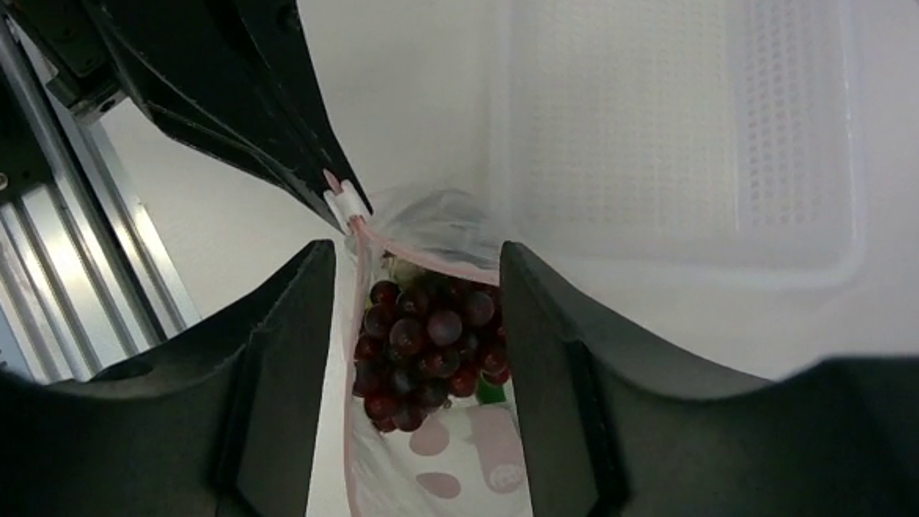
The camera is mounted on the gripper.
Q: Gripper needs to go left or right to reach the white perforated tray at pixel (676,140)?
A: right
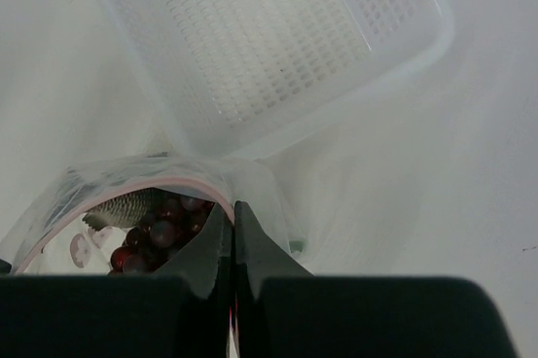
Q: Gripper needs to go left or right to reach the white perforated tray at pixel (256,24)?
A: right
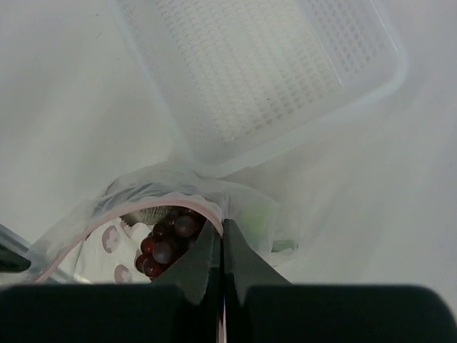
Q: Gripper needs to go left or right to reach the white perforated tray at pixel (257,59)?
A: right
